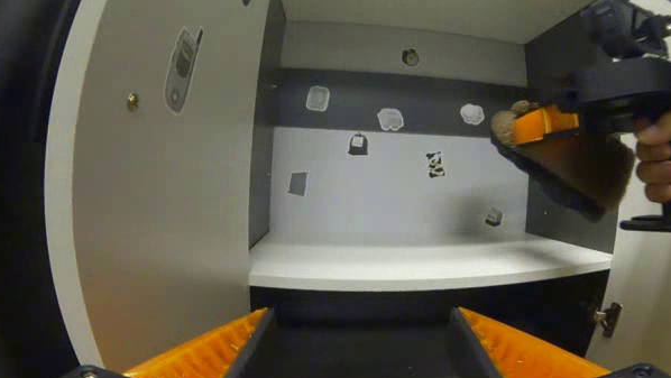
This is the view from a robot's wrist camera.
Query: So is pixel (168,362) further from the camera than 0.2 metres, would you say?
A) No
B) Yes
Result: A)
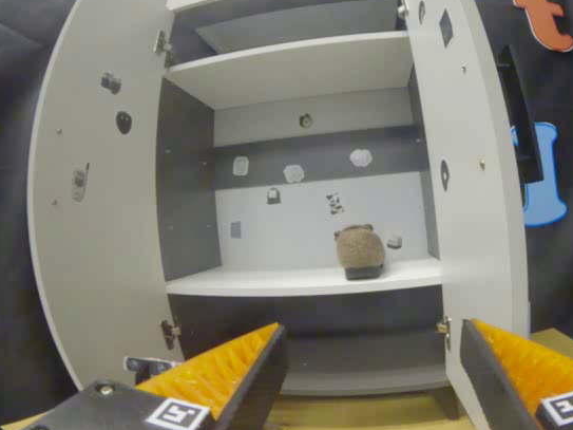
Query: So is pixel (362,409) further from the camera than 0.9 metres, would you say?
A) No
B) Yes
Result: A)
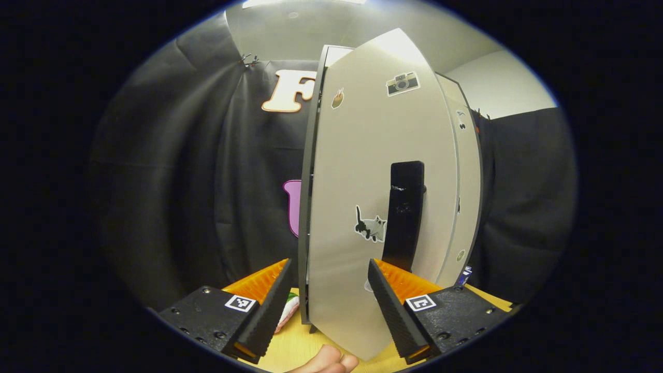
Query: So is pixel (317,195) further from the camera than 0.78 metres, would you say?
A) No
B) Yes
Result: A)
